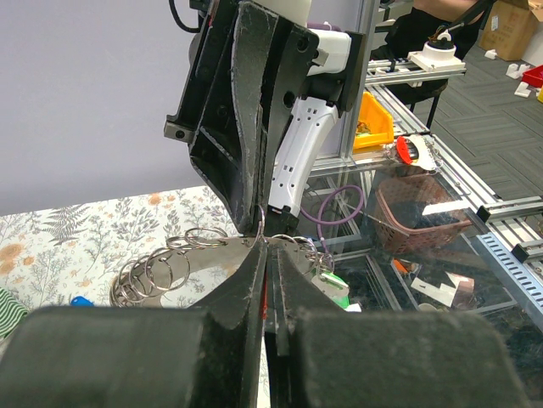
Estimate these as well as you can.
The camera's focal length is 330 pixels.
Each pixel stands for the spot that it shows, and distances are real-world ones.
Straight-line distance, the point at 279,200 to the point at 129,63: 41 cm.
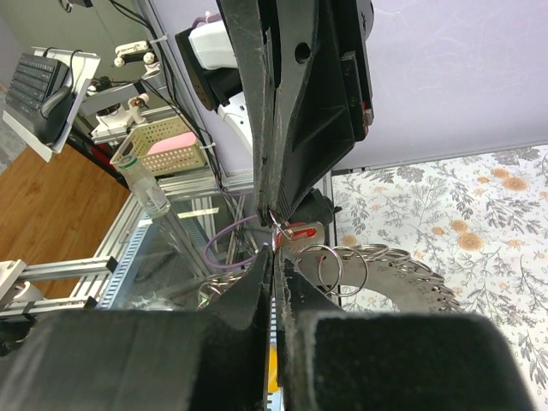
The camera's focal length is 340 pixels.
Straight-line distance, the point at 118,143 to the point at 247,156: 74 cm.
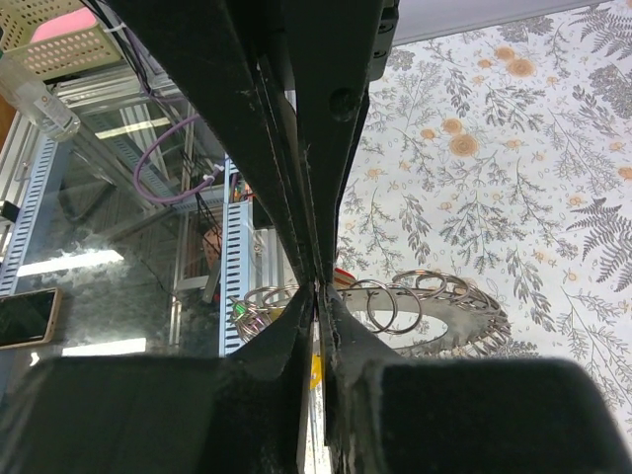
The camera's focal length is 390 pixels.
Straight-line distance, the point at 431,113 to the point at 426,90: 5 cm.
